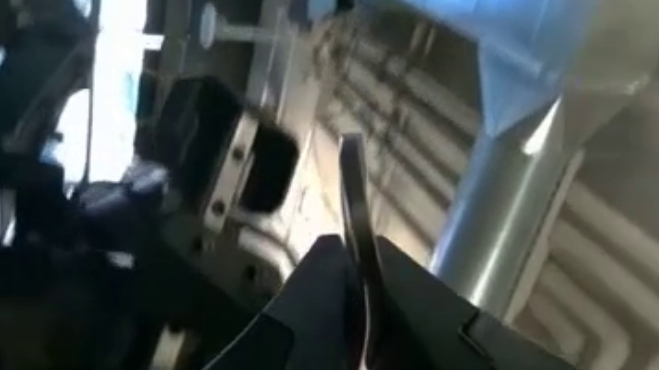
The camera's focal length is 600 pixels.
Taking the spot at pixel (519, 178) as the reference, how far behind it is the spot at pixel (460, 82) in depth?
A) 45 cm
B) 68 cm
Answer: B) 68 cm
Range to the spot at pixel (432, 211)?
A) 331 cm
B) 631 cm
Answer: A) 331 cm
i need the depth for the spot at pixel (543, 176)
A) 232 cm
B) 120 cm
Answer: A) 232 cm
am i right that the spot at pixel (378, 89) is further from camera than the spot at pixel (280, 82)
A) No
B) Yes
Answer: A) No
At what distance from the camera does the spot at pixel (550, 250) appear?
A) 265 cm
B) 406 cm
C) 623 cm
D) 957 cm
Answer: A) 265 cm
What's the spatial distance between the spot at pixel (550, 250) and the spot at pixel (378, 89)?
A) 228 cm
B) 143 cm
Answer: B) 143 cm
Next, the distance between the spot at pixel (460, 82) and the spot at pixel (280, 82).
A) 105 cm
B) 33 cm
C) 59 cm
D) 187 cm
Answer: D) 187 cm
